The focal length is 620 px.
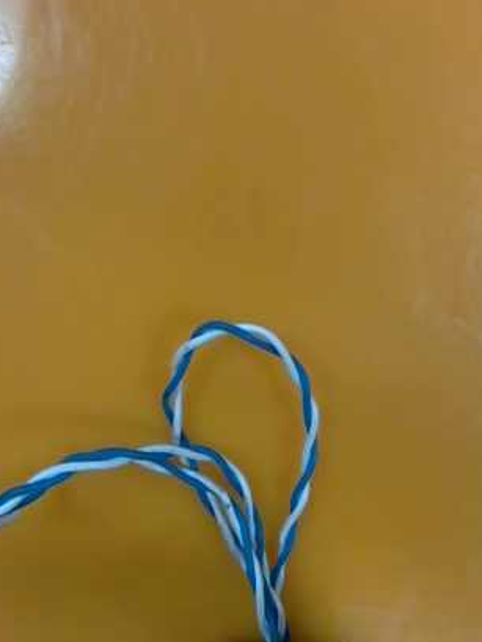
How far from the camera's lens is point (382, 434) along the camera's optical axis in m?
0.092

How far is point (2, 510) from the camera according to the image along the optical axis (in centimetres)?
9.3

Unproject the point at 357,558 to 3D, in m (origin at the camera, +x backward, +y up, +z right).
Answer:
(-0.094, -0.037, 0.018)

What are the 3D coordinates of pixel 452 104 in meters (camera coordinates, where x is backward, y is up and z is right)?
(-0.087, 0.030, 0.030)

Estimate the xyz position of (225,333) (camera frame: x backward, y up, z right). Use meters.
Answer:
(-0.090, -0.002, -0.002)

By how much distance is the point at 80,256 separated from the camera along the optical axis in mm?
89

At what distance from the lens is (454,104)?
8.7 centimetres

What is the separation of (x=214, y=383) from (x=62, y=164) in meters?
0.037

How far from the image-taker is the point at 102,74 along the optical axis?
8.7 cm

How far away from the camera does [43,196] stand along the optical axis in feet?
0.289

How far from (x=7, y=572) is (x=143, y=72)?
76 mm

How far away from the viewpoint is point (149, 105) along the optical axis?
0.087 m

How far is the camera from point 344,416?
9.2cm

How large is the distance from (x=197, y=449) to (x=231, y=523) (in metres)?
0.013

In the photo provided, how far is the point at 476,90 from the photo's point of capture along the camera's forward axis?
0.087 m
